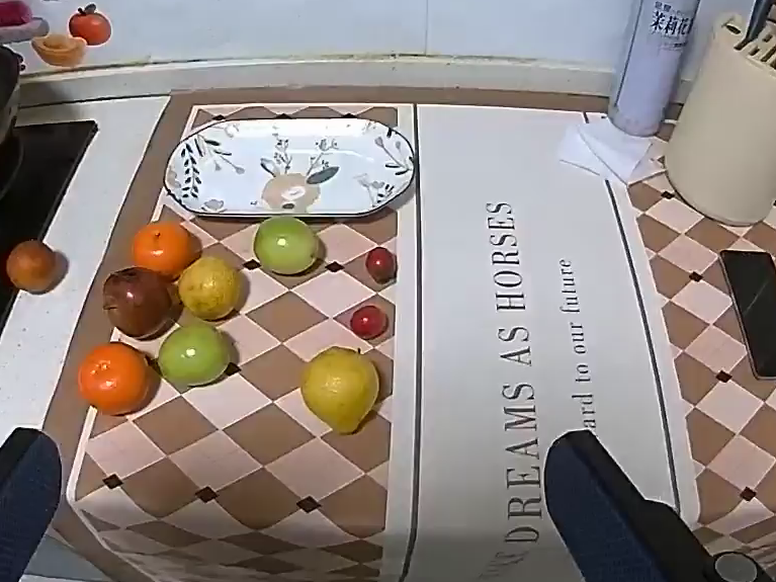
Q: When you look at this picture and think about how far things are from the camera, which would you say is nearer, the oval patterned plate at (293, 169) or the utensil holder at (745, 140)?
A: The utensil holder.
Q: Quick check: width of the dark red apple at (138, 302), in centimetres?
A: About 6.6 centimetres.
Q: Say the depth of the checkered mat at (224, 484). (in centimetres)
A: About 48.8 centimetres.
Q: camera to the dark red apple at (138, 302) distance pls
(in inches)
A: About 22.0 inches.
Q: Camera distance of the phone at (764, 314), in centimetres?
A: About 51.4 centimetres.
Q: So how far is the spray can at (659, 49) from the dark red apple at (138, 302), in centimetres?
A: About 62.7 centimetres.
